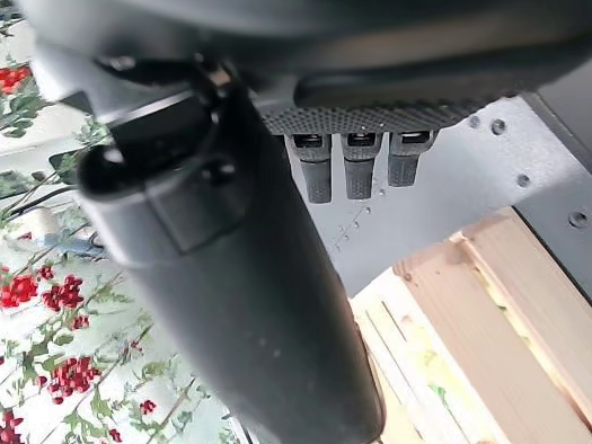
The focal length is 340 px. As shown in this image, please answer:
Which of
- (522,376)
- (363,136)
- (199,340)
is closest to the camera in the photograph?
(199,340)

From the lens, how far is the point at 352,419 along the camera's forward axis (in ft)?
0.28

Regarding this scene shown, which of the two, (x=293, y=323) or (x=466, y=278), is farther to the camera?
(x=466, y=278)

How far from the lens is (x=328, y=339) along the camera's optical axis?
7.2 cm

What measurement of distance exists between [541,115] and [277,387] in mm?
307

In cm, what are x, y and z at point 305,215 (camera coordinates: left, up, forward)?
(-0.2, 0.1, 6.6)

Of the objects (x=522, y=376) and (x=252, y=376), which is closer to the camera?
(x=252, y=376)

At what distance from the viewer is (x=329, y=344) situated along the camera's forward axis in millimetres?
73

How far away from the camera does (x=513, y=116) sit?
262 millimetres

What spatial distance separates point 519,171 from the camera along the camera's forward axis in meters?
0.25

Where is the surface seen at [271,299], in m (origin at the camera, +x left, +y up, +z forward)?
(0.005, -0.014, 0.062)

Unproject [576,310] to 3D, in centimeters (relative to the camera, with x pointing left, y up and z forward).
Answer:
(-21.6, -6.8, 24.7)

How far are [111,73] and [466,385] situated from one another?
0.26m

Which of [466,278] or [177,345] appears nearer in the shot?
[177,345]

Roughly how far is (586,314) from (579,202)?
0.09 meters

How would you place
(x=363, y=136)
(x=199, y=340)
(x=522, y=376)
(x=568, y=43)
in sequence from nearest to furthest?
(x=568, y=43)
(x=199, y=340)
(x=363, y=136)
(x=522, y=376)

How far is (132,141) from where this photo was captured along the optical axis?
52mm

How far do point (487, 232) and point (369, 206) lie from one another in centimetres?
16.7

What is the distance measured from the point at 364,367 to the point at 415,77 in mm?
69

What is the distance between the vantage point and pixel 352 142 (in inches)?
6.50

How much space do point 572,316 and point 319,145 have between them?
0.25 meters

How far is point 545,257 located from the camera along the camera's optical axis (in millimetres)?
263

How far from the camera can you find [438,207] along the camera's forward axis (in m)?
0.33
